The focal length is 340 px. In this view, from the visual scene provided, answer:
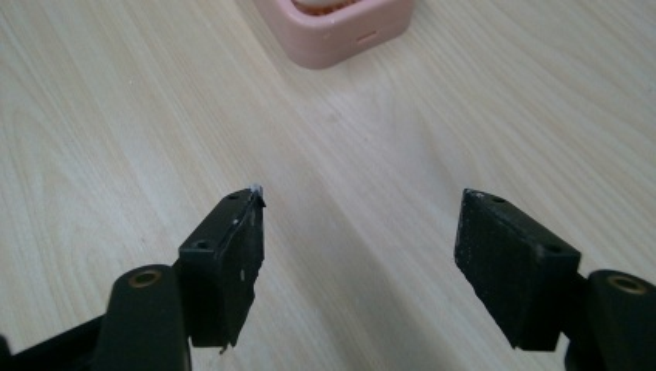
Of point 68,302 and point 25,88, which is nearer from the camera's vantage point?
point 68,302

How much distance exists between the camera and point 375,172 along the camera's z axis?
0.608 ft

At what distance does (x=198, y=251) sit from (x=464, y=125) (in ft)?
0.567

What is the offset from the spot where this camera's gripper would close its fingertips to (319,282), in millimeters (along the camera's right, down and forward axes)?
(-13, 42, 56)

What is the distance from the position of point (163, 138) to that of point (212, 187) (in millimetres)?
42

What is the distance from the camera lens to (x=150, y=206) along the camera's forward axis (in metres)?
0.177

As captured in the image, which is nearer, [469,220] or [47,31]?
[469,220]

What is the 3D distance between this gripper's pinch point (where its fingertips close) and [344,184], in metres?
0.071

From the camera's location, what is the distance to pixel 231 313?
0.239 ft

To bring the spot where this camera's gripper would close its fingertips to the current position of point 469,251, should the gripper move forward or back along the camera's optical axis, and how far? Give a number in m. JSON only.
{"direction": "back", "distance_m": 0.020}

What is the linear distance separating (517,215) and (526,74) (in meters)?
0.165

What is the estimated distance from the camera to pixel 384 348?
161 millimetres

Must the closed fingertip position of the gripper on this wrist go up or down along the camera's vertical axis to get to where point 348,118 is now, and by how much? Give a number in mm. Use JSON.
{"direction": "up", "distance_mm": 45}

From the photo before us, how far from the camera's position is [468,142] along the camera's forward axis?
19.2 centimetres

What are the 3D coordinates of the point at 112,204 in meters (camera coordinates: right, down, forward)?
(-0.114, 0.010, 0.176)

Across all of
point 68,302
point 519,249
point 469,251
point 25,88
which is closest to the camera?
point 519,249

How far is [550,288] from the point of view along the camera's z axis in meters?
0.067

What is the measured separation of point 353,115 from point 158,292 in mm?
154

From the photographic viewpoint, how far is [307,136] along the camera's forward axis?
19.0 cm

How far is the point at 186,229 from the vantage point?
17.4cm

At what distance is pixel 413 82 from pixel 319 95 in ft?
0.188

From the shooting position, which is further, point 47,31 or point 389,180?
point 47,31

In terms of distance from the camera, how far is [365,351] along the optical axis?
0.161 m

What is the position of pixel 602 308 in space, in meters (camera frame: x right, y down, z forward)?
(0.047, 0.021, 0.057)

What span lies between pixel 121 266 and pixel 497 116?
22.1 cm

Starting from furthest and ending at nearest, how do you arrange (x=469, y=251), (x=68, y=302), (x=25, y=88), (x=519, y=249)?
(x=25, y=88) → (x=68, y=302) → (x=469, y=251) → (x=519, y=249)

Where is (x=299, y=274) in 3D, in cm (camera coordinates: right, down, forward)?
(-1.4, 4.5, 17.0)
